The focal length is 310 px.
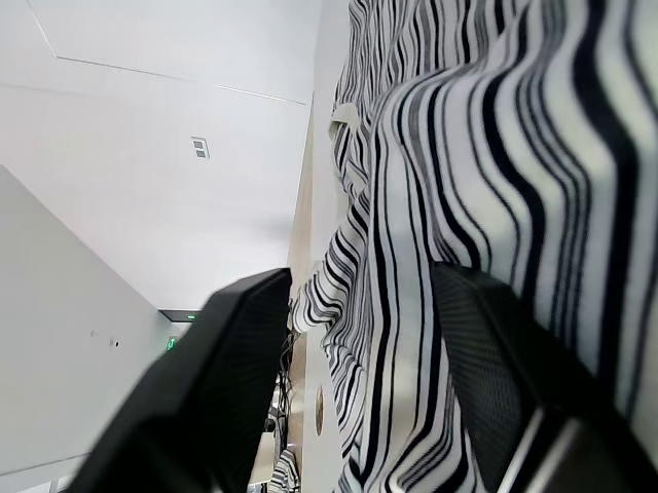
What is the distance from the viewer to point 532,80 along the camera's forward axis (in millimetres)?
85

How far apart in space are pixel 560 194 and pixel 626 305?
29mm

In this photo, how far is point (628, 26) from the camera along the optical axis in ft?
0.214

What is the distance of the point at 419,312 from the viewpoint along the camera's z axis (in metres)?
0.114

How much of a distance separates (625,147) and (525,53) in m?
0.042

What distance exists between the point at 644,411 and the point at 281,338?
8.4 cm

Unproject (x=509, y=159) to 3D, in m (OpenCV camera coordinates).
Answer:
(0.048, -0.029, 0.089)

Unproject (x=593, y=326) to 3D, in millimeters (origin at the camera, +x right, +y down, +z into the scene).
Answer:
(57, 14, 71)

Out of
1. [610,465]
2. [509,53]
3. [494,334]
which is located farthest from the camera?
[509,53]

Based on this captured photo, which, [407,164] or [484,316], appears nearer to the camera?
[484,316]

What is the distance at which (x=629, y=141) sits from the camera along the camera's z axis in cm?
6.6

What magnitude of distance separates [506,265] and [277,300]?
6.6 cm

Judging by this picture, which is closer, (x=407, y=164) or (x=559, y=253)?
(x=559, y=253)

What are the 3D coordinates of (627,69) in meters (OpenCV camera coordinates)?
(0.062, -0.042, 0.066)

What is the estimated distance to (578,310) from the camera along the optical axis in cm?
7.4

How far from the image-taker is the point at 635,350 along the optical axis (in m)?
0.063

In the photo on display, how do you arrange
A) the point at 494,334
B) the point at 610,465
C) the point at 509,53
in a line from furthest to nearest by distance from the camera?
1. the point at 509,53
2. the point at 494,334
3. the point at 610,465

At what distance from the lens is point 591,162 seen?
72 millimetres

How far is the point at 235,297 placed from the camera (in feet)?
0.232

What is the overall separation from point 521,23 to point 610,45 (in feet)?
0.110

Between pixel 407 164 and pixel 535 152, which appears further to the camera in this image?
pixel 407 164

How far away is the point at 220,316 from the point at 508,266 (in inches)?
3.06

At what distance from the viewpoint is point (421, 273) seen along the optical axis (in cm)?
11.5
